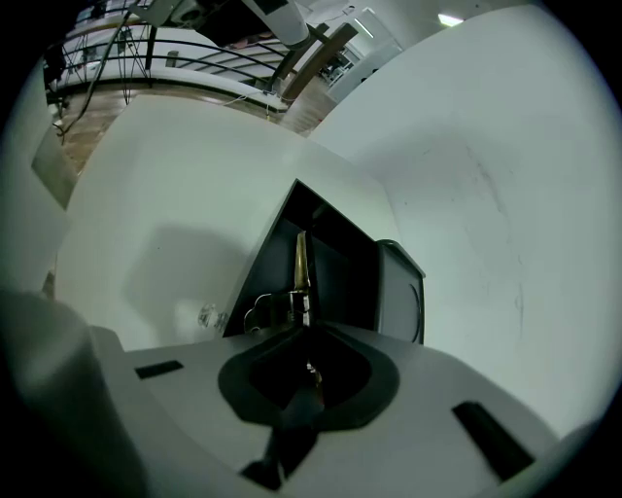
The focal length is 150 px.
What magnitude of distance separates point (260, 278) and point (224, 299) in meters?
0.037

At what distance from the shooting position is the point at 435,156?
12.06 inches

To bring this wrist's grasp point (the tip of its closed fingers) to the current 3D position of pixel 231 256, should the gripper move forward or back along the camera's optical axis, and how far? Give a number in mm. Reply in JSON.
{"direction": "forward", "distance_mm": 19}

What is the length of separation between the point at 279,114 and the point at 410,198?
6.159 ft

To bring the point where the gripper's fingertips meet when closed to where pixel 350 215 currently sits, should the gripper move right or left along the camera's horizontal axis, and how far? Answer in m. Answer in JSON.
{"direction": "right", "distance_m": 0.074}

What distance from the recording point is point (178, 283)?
0.093m

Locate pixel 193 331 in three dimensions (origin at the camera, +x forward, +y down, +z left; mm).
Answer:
(90, 66, 97)

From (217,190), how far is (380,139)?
1.867ft

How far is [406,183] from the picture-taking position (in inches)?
15.05

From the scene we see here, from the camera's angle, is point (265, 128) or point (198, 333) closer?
point (198, 333)

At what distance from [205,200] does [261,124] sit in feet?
0.556

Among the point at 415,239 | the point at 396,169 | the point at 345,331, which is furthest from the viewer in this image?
the point at 396,169

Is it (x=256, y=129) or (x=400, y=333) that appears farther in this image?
(x=256, y=129)

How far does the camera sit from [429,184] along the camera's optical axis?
0.332m

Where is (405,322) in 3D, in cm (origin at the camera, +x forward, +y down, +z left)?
(15.8, 9.3, -11.6)

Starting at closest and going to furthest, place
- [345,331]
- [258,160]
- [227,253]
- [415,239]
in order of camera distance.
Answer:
[345,331] → [227,253] → [258,160] → [415,239]

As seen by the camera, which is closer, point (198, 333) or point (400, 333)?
point (198, 333)

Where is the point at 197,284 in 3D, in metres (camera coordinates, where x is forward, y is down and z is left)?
(0.102, 0.030, 0.097)

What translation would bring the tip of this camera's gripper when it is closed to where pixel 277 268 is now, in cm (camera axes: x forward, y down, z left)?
(3.9, -3.3, 3.0)

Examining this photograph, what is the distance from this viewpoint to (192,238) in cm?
10.8

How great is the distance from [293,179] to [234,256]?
0.137 metres

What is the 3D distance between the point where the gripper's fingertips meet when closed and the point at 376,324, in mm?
68

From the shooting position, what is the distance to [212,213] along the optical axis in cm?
12.3

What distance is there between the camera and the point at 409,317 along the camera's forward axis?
167 millimetres

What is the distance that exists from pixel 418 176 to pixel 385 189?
4.37 inches

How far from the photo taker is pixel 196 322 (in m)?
0.094

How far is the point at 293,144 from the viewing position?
221mm
